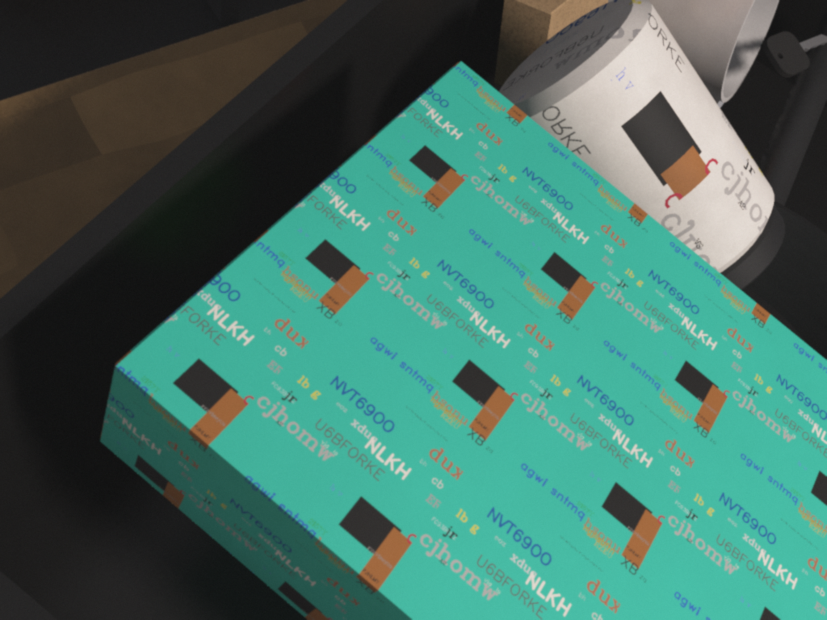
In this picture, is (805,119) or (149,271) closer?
(149,271)

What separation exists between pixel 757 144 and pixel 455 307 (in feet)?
1.378

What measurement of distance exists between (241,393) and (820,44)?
18.50 inches

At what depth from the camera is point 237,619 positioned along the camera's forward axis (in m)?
0.444

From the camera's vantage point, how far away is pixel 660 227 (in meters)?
0.362

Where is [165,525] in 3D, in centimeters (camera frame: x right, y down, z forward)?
(-12.3, 10.7, 45.6)

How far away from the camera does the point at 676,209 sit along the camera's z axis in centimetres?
41.8

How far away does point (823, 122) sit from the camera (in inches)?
26.17

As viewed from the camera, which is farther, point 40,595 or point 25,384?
point 40,595

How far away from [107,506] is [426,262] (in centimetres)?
23.9

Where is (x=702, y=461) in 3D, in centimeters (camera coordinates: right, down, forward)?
(9.8, 5.1, 31.4)

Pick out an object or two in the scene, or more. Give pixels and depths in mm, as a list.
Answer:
- key (790,52): 556 mm

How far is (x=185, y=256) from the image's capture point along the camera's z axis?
40.5cm

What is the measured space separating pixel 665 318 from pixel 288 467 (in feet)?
0.509

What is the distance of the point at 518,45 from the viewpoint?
20.91 inches

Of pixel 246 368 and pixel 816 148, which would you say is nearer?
pixel 246 368

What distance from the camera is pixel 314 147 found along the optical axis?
458 millimetres

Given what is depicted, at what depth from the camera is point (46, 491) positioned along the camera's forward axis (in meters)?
0.446
